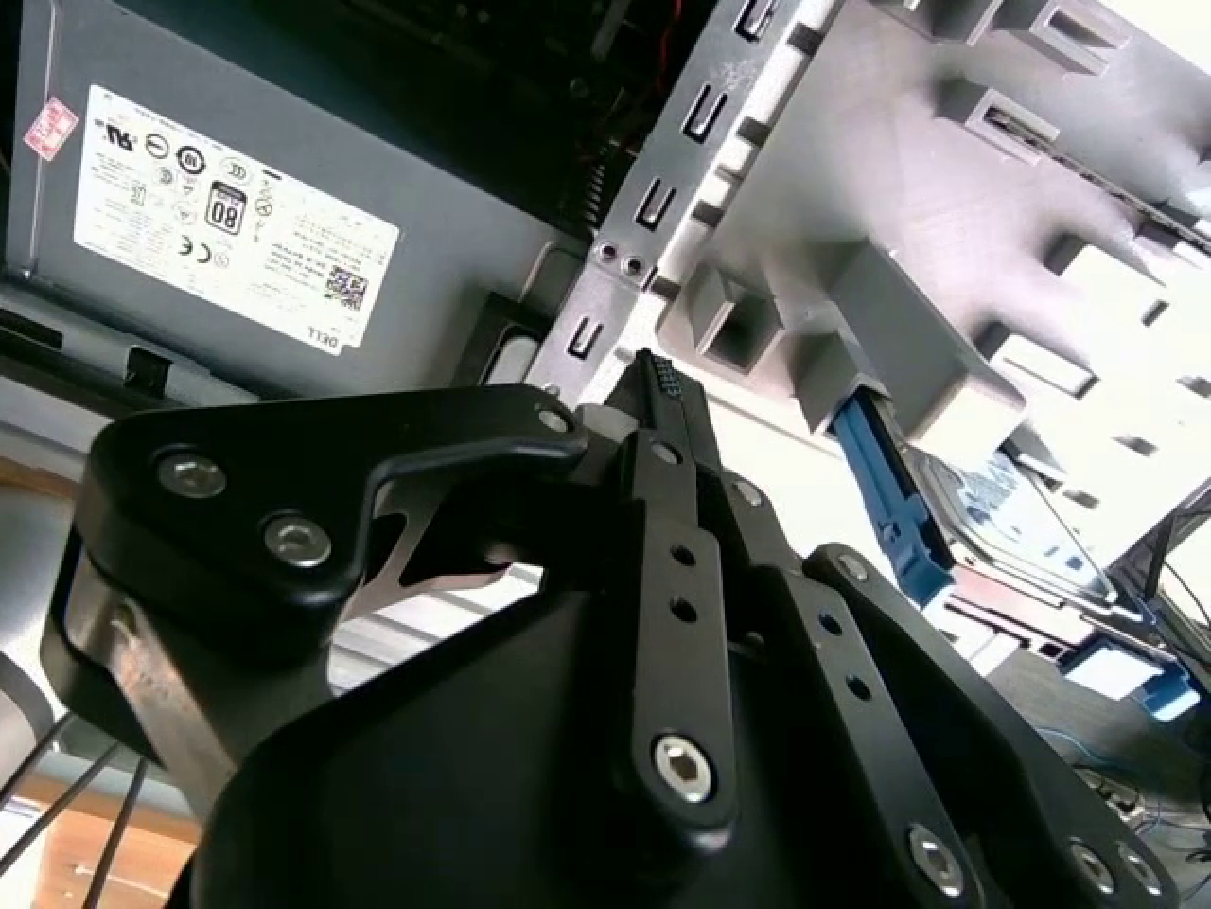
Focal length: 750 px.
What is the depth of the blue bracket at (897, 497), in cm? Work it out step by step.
Real span ≈ 2.0 cm
Edge pixels: (868, 510), (917, 490)
Span in pixels = √((917 - 868)² + (510 - 490)²) = 53 px
Distance = focal length × real span / span in pixels = 750 × 2.0 / 53 = 28.3 cm
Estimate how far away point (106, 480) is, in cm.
7.1
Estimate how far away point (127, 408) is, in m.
0.21
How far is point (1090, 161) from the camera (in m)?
0.31
